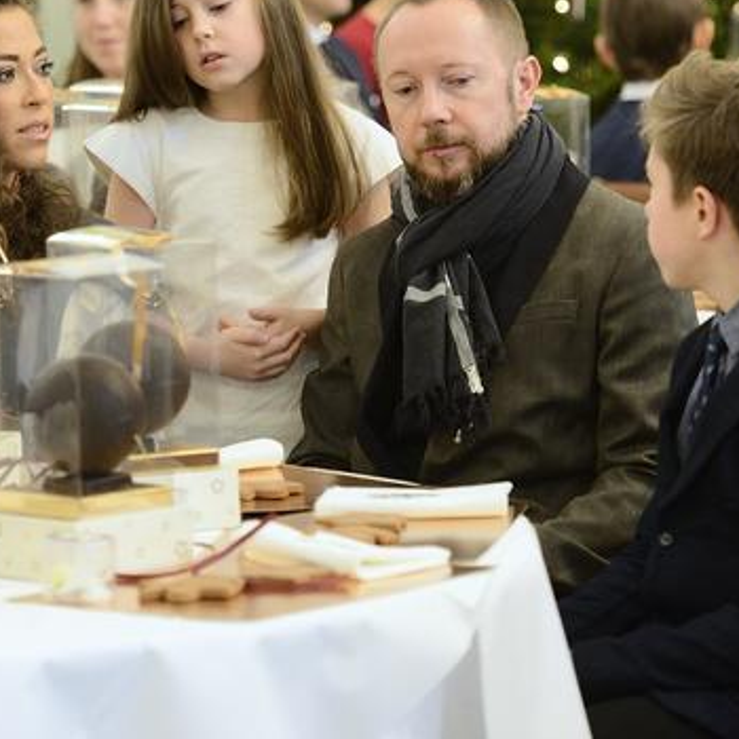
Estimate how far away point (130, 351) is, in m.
4.371
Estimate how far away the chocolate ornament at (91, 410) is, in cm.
421.8
